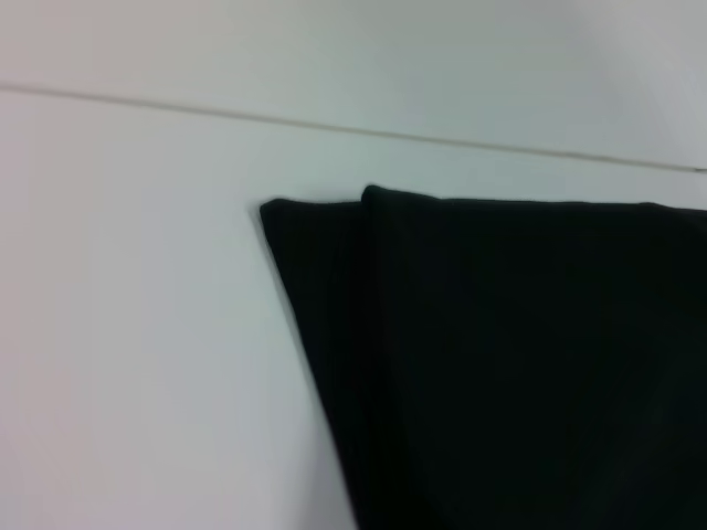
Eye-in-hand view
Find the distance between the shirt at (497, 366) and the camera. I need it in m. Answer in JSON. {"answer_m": 0.292}
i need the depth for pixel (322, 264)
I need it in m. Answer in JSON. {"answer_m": 0.291}
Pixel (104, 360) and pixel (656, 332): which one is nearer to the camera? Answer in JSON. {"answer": "pixel (104, 360)"}
